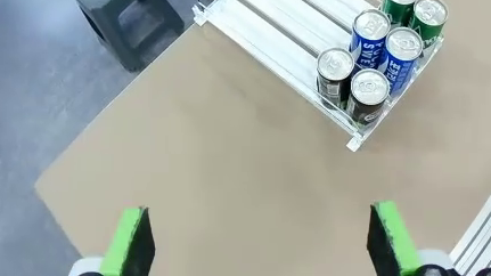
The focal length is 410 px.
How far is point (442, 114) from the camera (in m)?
0.629
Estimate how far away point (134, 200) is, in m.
0.636
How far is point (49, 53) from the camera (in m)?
1.897
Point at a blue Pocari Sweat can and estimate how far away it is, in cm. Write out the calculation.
Position in the image: (371, 24)
Endpoints: (352, 34), (384, 43)
Size in pixels = √((384 - 352)² + (43 - 34)²) = 33 px
Real size ≈ 4.6 cm
Depth = focal length × real size / size in pixels = 410 × 4.6 / 33 = 57.2 cm
